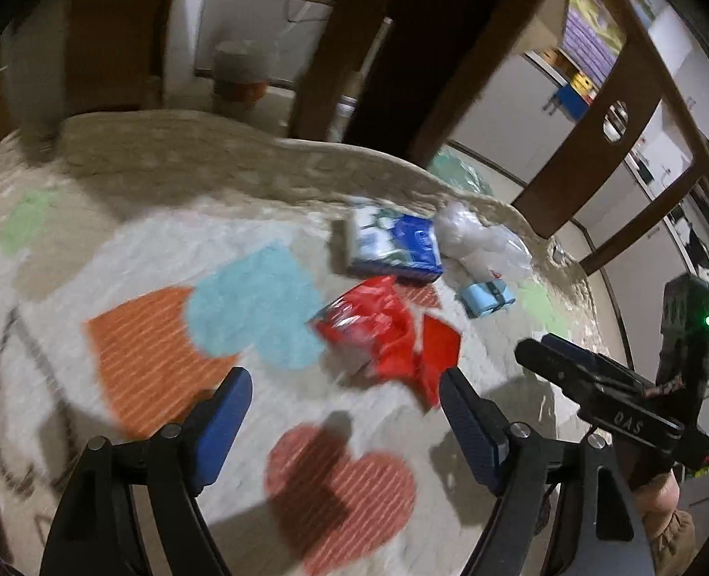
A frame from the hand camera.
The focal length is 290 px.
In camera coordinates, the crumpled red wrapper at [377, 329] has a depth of 0.180 m.
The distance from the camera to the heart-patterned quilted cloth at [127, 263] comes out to 0.153 m.
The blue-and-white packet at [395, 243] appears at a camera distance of 0.209 m.
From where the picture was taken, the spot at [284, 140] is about 0.178 m away.
